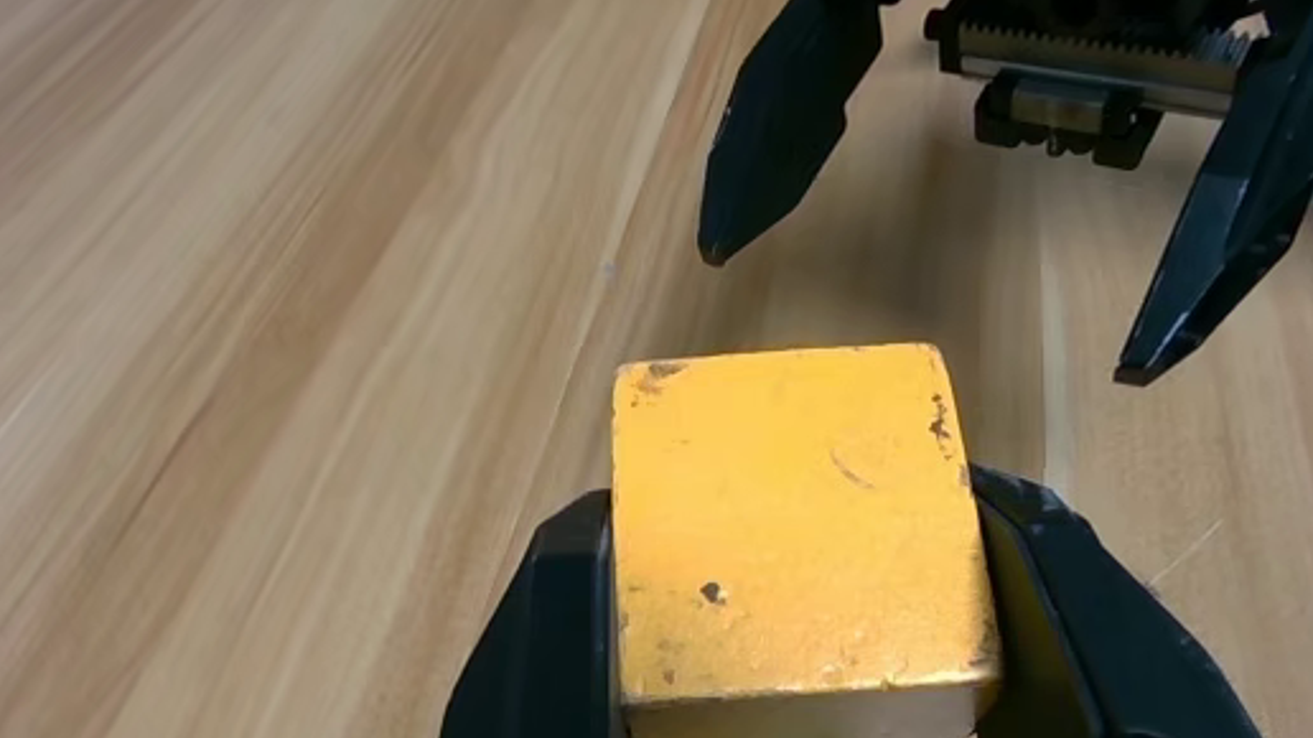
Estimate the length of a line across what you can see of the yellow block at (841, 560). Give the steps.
True span ≈ 3.8 cm
Endpoints: (617, 573), (983, 552)
Span in pixels = √((983 − 617)² + (573 − 552)²) = 367 px
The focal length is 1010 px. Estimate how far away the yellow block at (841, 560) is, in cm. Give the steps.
Depth = focal length × true span / span in pixels = 1010 × 3.8 / 367 = 10.5 cm
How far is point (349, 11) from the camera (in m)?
0.41
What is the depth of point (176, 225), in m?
0.34
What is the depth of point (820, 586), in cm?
10.1
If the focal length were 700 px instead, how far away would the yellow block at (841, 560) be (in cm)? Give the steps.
Depth = focal length × true span / span in pixels = 700 × 3.8 / 367 = 7.2 cm
